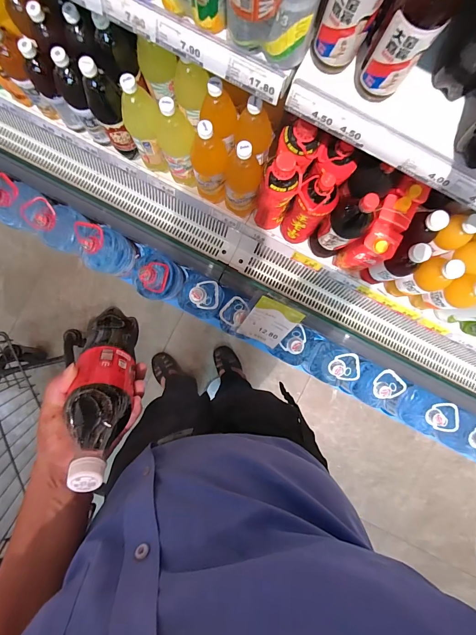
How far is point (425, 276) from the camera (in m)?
0.757
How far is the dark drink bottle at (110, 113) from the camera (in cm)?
75.4
